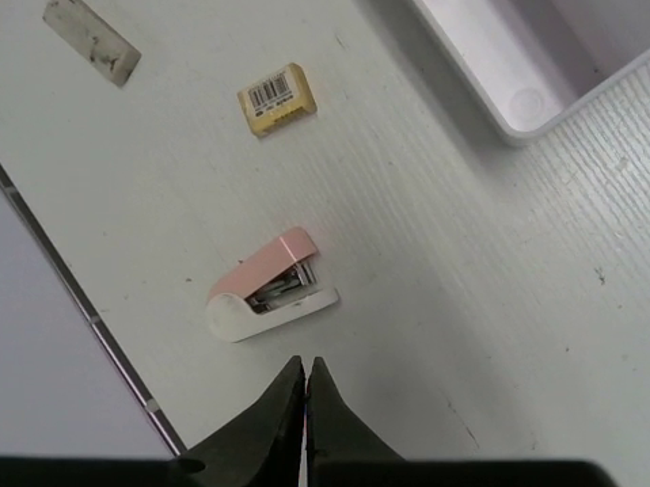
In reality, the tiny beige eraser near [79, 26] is 2.2 cm wide.
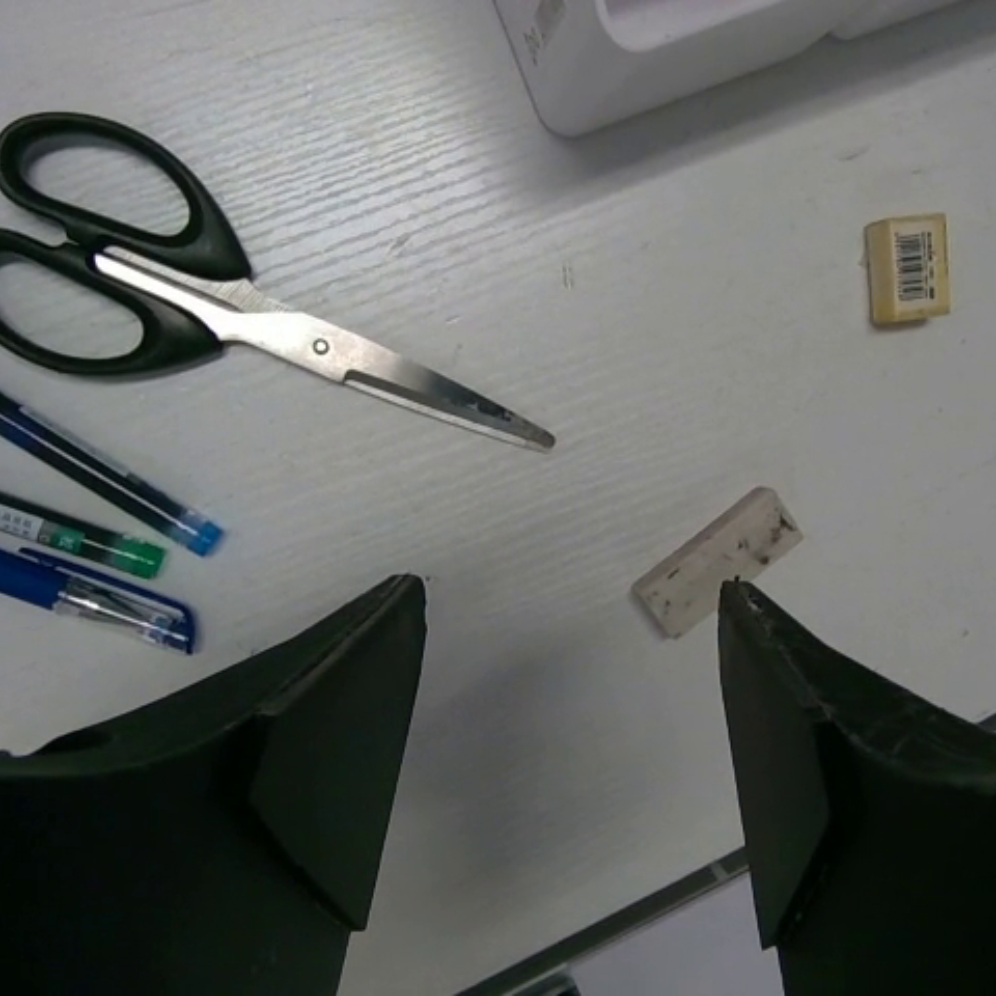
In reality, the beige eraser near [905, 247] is 2.5 cm wide.
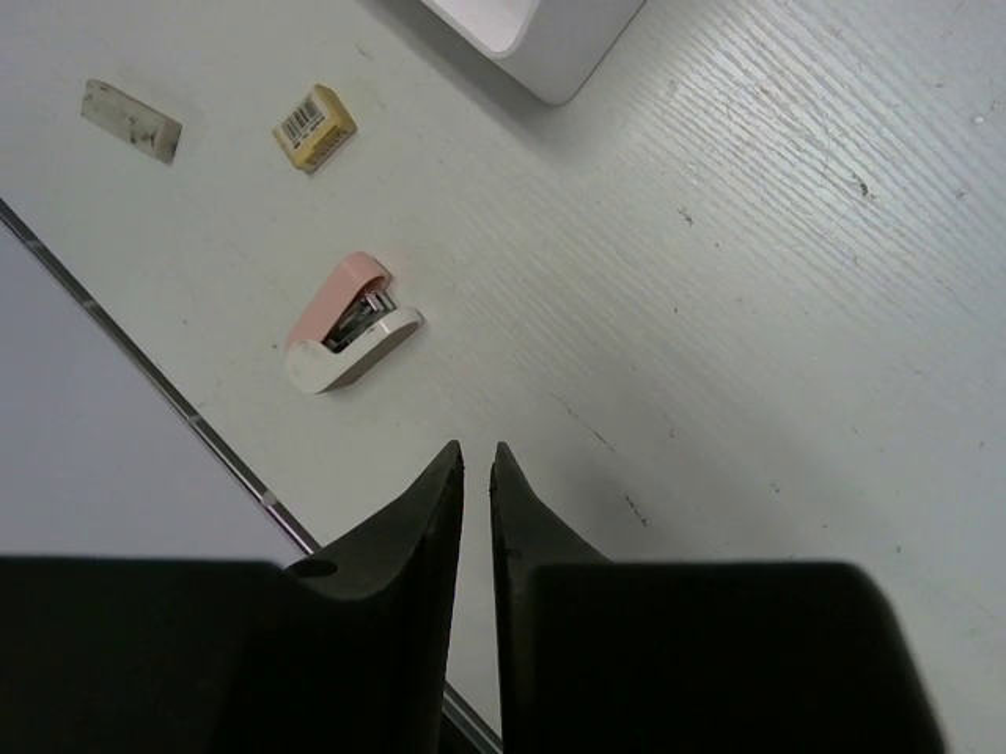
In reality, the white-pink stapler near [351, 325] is 4.0 cm wide.
